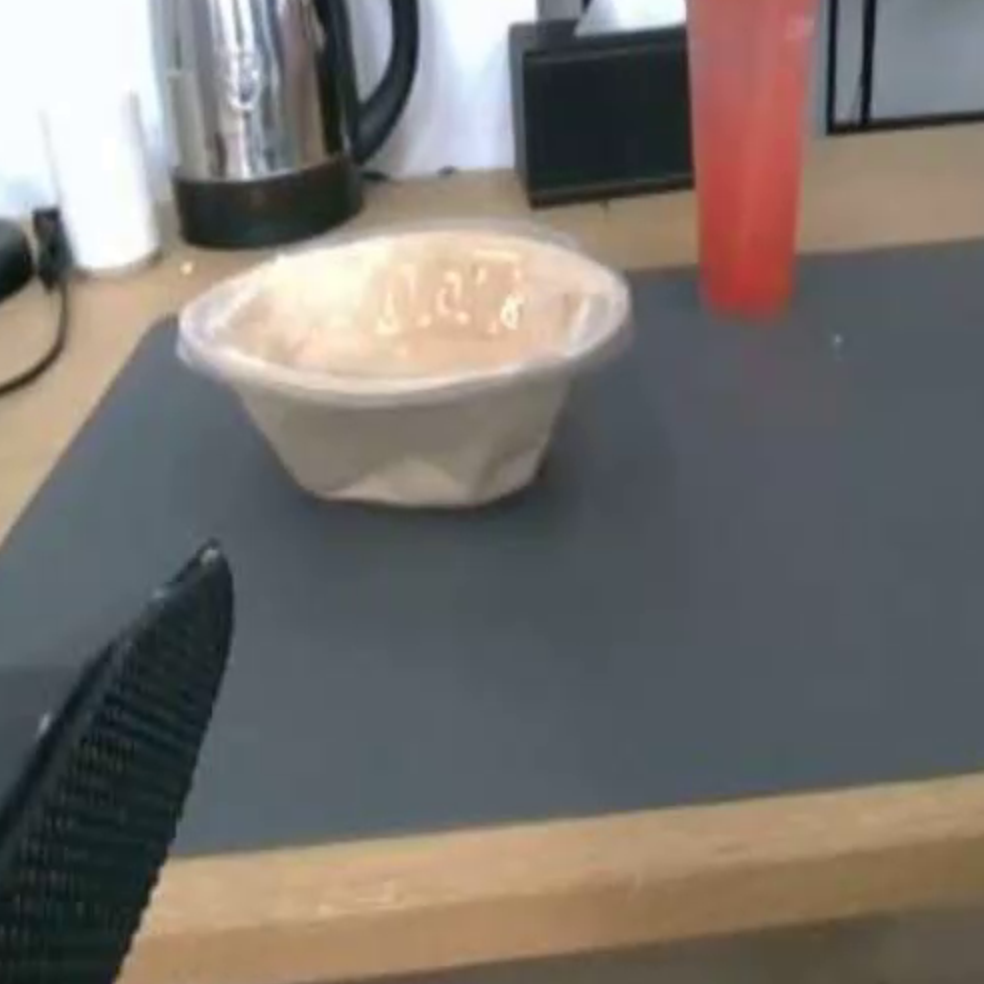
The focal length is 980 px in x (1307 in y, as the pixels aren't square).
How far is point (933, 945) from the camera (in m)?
1.226
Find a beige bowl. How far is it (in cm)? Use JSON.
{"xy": [405, 395], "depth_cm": 38.4}
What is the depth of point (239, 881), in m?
0.303
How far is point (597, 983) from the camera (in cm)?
121.5
